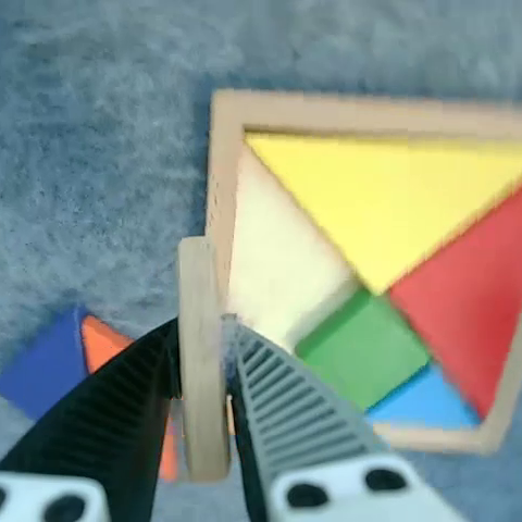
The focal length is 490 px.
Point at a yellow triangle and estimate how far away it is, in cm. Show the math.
Location: (390, 196)
Opposite edges: (393, 282), (398, 138)
Apparent span = √((398 - 393)² + (282 - 138)²) = 144 px
Physical span ≈ 4.6 cm
Depth = focal length · physical span / apparent span = 490 · 4.6 / 144 = 15.7 cm
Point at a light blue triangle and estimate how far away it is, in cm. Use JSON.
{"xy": [423, 397], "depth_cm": 17.9}
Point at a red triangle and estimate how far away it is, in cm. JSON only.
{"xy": [476, 293], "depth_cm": 16.5}
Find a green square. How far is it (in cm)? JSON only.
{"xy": [364, 348], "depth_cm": 17.3}
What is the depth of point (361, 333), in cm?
17.1
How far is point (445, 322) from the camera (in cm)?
16.8
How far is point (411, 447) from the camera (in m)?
0.20
